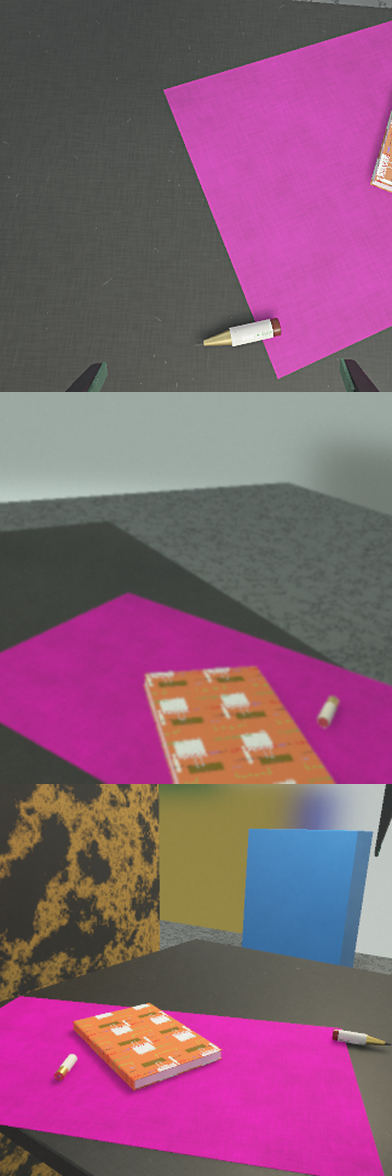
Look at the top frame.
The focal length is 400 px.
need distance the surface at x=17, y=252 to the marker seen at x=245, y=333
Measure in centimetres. 26.5
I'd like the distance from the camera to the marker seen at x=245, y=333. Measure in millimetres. 413
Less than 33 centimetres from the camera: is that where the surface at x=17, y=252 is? No
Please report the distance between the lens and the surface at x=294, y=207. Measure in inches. 18.5
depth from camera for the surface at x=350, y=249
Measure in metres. 0.452
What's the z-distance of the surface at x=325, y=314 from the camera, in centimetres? 43.2
